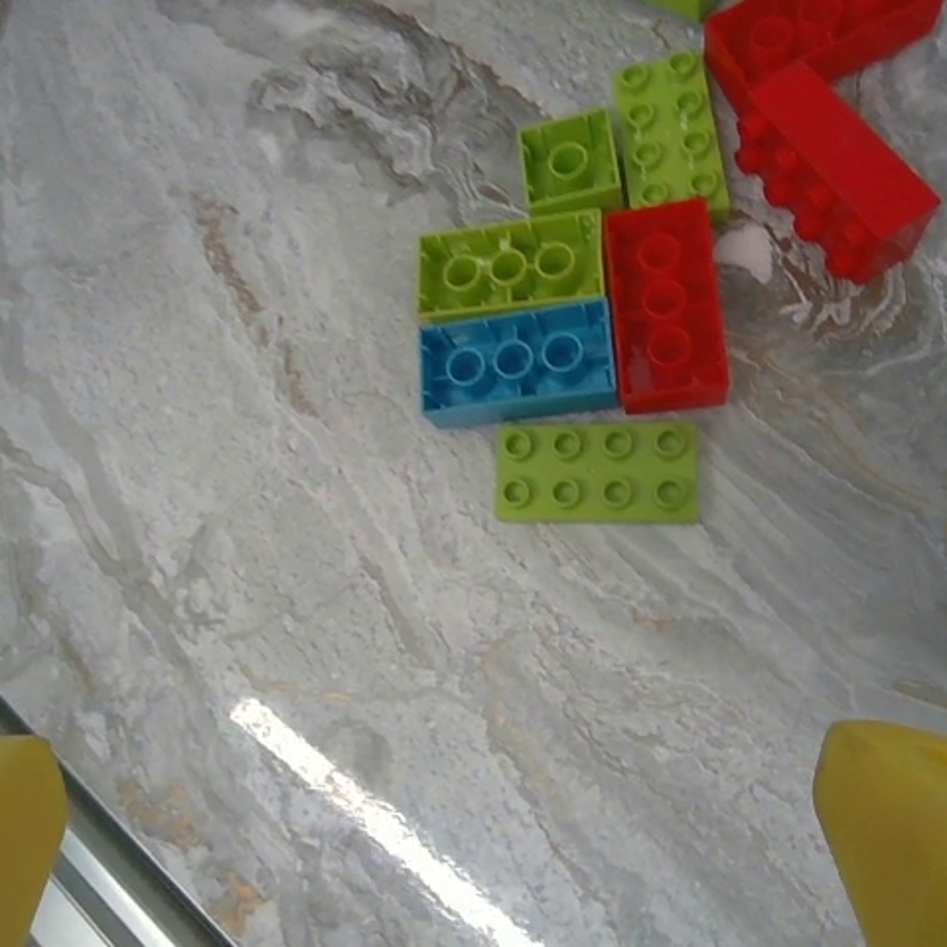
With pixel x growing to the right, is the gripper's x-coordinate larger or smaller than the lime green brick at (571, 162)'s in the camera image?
smaller

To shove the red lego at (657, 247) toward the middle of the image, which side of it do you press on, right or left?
right

